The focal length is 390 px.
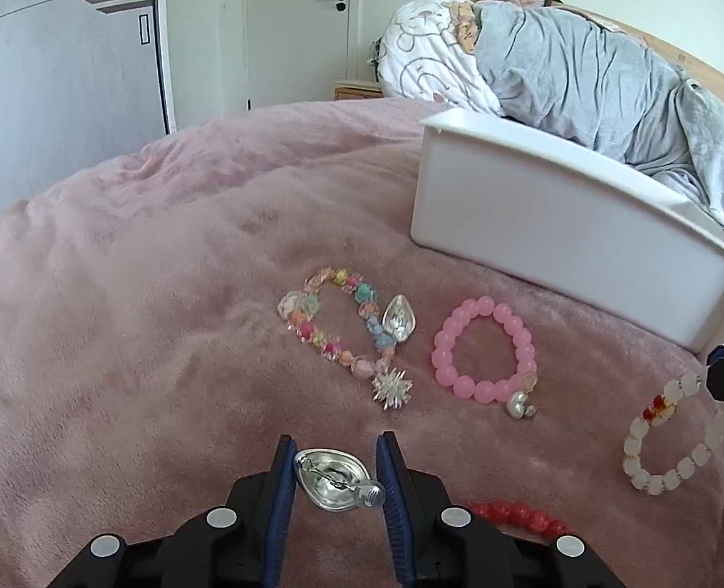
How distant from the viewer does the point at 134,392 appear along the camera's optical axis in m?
0.154

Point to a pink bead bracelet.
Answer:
(484, 352)

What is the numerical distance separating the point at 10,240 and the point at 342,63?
78.88 inches

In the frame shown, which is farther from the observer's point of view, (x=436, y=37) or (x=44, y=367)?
(x=436, y=37)

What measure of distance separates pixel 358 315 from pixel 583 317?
0.166 meters

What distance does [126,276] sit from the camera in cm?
22.5

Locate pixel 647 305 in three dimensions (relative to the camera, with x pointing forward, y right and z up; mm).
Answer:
(244, 227, 0)

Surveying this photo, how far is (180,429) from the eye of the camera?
5.67 inches

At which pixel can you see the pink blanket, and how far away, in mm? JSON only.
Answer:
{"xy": [76, 356], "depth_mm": 162}

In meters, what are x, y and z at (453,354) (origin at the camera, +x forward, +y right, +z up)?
(0.216, 0.053, -0.034)

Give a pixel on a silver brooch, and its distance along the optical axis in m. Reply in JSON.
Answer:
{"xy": [332, 478], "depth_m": 0.101}

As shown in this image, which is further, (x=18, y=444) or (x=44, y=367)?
(x=44, y=367)

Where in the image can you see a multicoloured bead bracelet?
[340, 322]

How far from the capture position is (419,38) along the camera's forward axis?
87.3 cm

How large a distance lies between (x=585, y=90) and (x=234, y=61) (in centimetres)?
217.0

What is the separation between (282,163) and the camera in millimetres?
397

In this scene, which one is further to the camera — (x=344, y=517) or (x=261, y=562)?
(x=344, y=517)

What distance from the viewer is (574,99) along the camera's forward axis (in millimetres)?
801

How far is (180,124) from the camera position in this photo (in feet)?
6.740

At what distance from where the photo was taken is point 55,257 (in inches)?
9.31

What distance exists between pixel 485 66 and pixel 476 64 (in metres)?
0.023
